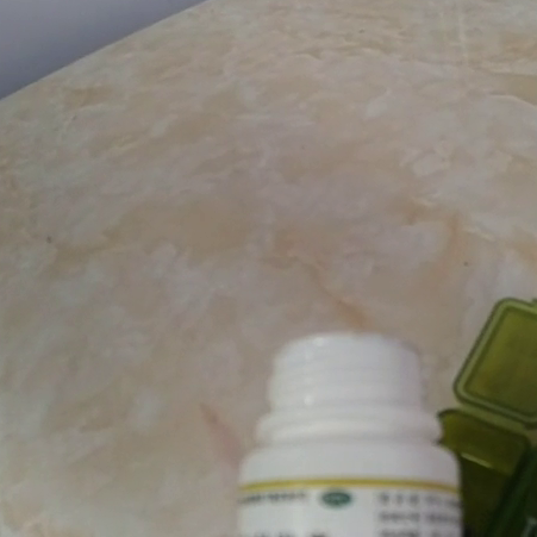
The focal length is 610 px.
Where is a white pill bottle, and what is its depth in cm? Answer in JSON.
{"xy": [348, 462], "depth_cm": 7.6}
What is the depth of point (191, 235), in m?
0.281
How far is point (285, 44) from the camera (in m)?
0.413
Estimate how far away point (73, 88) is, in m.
0.454
